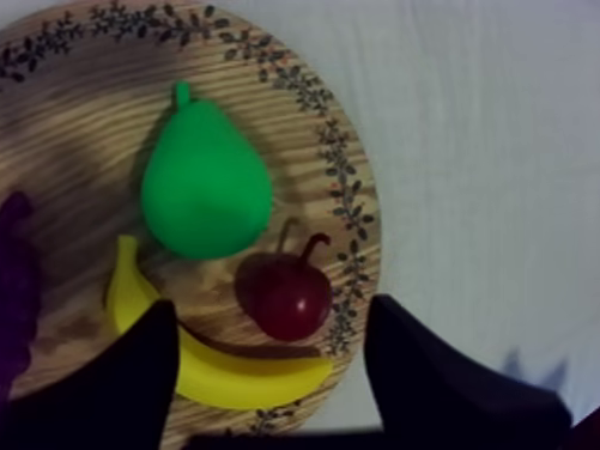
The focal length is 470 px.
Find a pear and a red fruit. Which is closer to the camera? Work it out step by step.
Pear: pixel (206, 192), depth ≈ 23.0 cm
Red fruit: pixel (285, 293), depth ≈ 27.1 cm
Depths: 23.0 < 27.1
Closer to the camera: pear
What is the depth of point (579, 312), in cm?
42.7
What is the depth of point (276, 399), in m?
0.282
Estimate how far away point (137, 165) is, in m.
0.272
